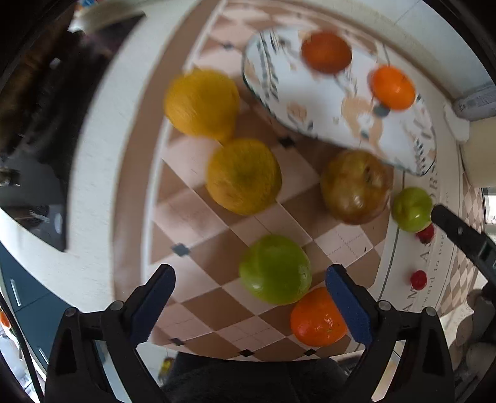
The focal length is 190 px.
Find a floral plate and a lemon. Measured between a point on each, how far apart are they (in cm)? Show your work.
Floral plate: pixel (336, 109), depth ≈ 16.9 cm
Lemon: pixel (243, 171), depth ≈ 11.9 cm
Gap in the image plane ≈ 12.9 cm
Depth gap = 16.9 − 11.9 = 5.0 cm
Distance = √(gap in the image plane² + depth gap²) = √(12.9² + 5.0²) = 13.8 cm
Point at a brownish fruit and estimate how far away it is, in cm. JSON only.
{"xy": [355, 181], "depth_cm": 12.4}
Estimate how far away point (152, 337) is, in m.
0.174
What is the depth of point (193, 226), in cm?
17.3
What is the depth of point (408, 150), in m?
0.176
